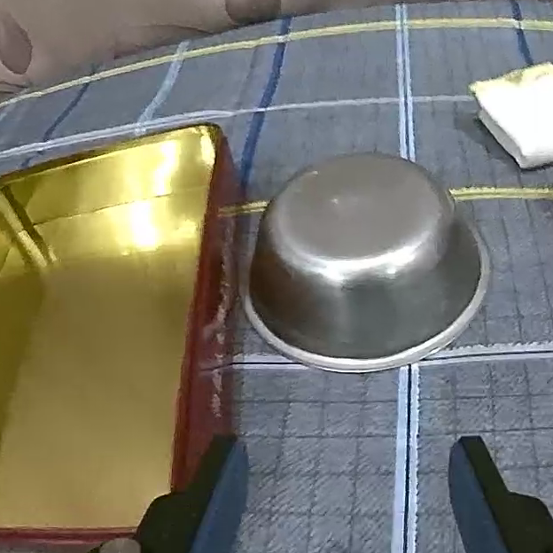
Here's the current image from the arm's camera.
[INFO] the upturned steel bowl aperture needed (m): 0.12
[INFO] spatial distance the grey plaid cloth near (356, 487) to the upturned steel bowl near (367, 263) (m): 0.09
